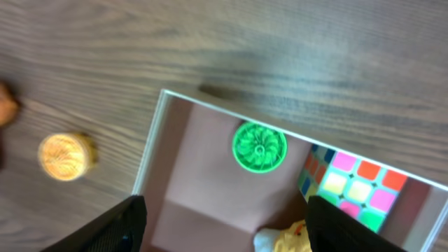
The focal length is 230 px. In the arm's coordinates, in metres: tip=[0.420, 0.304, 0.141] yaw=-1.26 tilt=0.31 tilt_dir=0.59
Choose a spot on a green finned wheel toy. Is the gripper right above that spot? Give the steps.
Green finned wheel toy: at (259, 144)
Where the gripper would land: (234, 145)
Offset right in the picture: about 0.023 m
Offset up in the picture: about 0.001 m
Picture right, in the arm's axes = (cos(yaw), sin(yaw)) = (cos(-1.26), sin(-1.26)) = (0.306, -0.952)
Picture up, in the arm's axes = (-sin(yaw), cos(yaw)) = (0.952, 0.306)
Move = offset right * picture right + offset up * picture up = 0.023 * (0.306, -0.952) + 0.001 * (0.952, 0.306) = (0.008, -0.022) m
Target = tip + move = (0.420, 0.304) + (0.008, -0.022) = (0.428, 0.282) m
Length of the move = sqrt(0.008^2 + (-0.022)^2) = 0.023 m
Lined up (within 0.02 m)? 0.023 >= 0.02, so no
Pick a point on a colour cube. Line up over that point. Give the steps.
Colour cube: at (360, 185)
Where the gripper would land: (234, 145)
Offset right in the picture: about 0.099 m
Offset up in the picture: about -0.022 m
Picture right, in the arm's axes = (cos(yaw), sin(yaw)) = (cos(-1.26), sin(-1.26)) = (0.306, -0.952)
Picture up, in the arm's axes = (-sin(yaw), cos(yaw)) = (0.952, 0.306)
Move = offset right * picture right + offset up * picture up = 0.099 * (0.306, -0.952) + (-0.022) * (0.952, 0.306) = (0.009, -0.101) m
Target = tip + move = (0.420, 0.304) + (0.009, -0.101) = (0.429, 0.203) m
Length of the move = sqrt(0.009^2 + (-0.101)^2) = 0.101 m
Already lined up (within 0.02 m)? 0.101 >= 0.02, so no
